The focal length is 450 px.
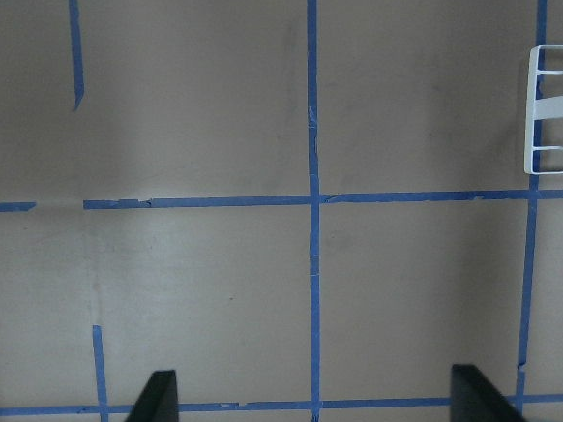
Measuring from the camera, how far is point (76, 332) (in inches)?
19.99

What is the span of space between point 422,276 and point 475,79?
218mm

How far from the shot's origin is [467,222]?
0.497m

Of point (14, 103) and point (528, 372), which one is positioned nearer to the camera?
point (14, 103)

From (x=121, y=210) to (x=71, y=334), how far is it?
15.6cm

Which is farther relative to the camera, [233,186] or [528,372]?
[528,372]

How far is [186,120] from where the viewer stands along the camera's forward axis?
47.7cm

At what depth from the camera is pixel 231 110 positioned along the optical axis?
0.477 meters

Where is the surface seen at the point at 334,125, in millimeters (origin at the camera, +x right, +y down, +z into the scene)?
(56, -91, 480)

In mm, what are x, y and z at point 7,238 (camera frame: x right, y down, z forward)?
(-302, 30, 491)

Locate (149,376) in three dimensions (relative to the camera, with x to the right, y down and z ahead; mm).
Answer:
(-152, 191, 516)

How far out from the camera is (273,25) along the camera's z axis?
18.32 inches

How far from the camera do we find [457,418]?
5.51 inches

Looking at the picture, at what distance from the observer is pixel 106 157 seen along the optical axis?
0.481 meters

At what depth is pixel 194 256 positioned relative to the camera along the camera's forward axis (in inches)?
19.59

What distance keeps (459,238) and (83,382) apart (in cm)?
45.9

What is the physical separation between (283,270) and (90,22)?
0.330m

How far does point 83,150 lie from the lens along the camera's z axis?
18.89 inches

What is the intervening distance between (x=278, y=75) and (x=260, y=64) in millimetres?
21

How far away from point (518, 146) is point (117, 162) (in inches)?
17.00

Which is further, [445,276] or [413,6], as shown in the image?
[445,276]
